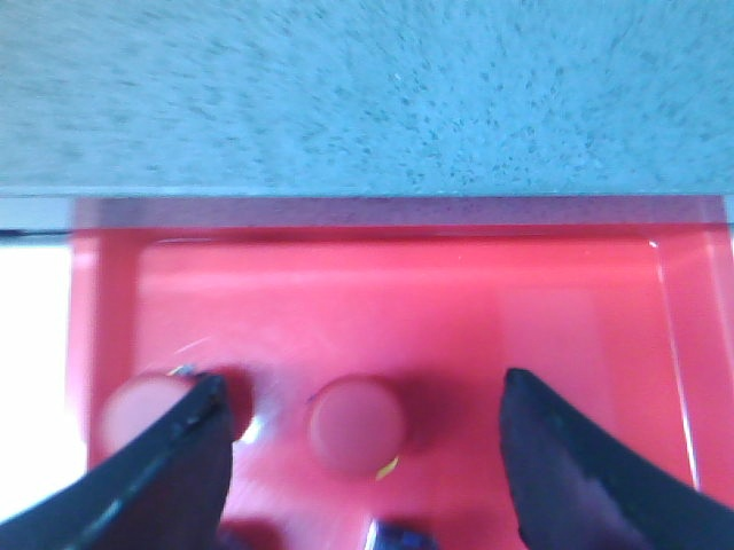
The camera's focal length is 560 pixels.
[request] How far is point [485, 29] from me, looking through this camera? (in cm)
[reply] I'd say 23.4 cm.
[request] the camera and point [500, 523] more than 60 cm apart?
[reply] No.
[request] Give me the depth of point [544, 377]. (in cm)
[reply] That's 29.8 cm.
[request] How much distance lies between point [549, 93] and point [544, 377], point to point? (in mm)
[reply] 147 mm
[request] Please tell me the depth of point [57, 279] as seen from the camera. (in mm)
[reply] Its depth is about 291 mm.
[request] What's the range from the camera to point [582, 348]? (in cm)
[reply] 30.2 cm from the camera.
